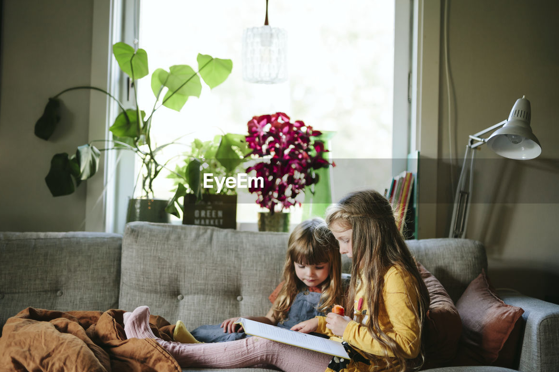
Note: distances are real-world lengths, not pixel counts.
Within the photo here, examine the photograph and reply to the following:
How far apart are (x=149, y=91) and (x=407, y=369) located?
73.8 inches

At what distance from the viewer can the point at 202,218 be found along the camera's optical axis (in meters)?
2.06

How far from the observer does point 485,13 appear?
2241mm

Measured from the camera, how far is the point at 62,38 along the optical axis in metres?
2.26

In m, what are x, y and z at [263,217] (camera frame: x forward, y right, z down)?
(2.07, -0.07, 0.15)

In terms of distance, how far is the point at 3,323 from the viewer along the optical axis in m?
1.63

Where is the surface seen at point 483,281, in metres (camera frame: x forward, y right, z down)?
(1.61, 0.73, 0.34)

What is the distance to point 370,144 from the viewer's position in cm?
239

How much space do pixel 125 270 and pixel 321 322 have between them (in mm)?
802

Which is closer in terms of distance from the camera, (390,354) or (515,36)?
(390,354)

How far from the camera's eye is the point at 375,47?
95.3 inches

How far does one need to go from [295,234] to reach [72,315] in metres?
0.81

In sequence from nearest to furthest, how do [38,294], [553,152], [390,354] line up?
[390,354] → [38,294] → [553,152]

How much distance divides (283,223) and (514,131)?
101 cm

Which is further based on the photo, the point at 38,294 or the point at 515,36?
the point at 515,36

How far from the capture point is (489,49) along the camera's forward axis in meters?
2.24

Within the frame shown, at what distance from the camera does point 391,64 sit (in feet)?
7.91

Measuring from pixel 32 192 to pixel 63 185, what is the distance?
35 centimetres

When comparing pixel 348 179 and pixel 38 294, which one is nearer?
pixel 38 294

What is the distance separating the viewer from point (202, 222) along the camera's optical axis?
2062 millimetres

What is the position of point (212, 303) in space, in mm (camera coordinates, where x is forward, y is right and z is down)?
(1706, -256, 449)

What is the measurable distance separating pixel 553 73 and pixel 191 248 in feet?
6.36

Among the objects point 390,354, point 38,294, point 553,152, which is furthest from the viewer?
point 553,152
